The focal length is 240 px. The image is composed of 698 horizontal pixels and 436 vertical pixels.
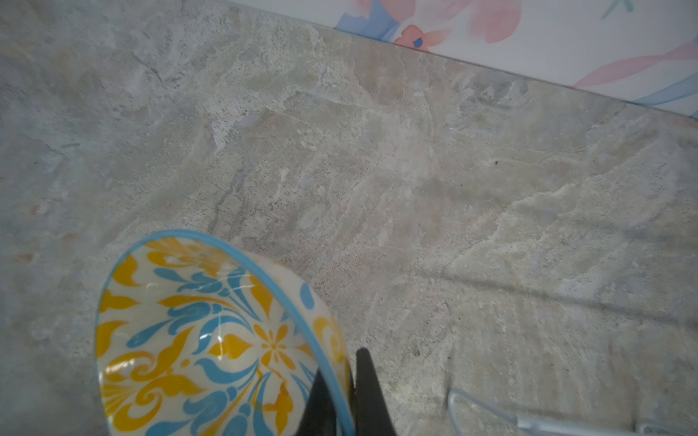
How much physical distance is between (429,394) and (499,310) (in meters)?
0.078

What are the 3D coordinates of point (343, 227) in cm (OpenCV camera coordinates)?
(0.0, 0.2, 17.9)

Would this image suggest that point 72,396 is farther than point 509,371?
No

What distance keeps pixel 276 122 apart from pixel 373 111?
0.249 feet

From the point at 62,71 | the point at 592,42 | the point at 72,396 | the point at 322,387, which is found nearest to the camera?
the point at 322,387

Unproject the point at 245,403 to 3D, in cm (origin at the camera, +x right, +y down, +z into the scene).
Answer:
(-5.1, 8.8, 12.7)

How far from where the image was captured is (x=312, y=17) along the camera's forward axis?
0.201 m

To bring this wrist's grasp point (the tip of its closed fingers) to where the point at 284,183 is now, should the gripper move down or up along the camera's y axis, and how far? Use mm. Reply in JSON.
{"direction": "up", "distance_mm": 78}

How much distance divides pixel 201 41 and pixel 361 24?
128 millimetres

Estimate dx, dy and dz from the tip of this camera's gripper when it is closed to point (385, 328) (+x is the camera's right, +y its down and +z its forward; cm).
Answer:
(3.1, 1.9, 7.9)

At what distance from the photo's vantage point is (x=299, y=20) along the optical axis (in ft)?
0.654

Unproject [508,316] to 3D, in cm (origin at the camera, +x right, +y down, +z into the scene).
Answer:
(12.6, 6.6, 18.5)

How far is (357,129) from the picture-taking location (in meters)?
0.191

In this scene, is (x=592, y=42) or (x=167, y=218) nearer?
(x=167, y=218)

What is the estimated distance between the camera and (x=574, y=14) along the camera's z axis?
182mm

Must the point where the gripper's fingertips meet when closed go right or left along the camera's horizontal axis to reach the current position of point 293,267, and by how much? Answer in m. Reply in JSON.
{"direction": "left", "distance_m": 0.034}

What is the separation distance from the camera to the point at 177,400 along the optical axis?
12.5 centimetres

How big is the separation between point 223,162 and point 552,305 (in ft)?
0.888

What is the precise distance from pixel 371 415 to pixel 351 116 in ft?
0.590

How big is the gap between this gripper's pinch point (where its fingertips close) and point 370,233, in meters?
0.100

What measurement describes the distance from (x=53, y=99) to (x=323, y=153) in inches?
7.38

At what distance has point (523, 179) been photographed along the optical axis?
203mm

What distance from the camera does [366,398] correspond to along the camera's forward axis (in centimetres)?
6.8

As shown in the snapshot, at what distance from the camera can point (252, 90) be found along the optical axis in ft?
0.608

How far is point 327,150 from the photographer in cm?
18.6

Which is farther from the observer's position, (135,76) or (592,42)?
(592,42)

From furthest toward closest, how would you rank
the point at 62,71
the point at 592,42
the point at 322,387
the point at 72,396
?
the point at 592,42, the point at 62,71, the point at 72,396, the point at 322,387
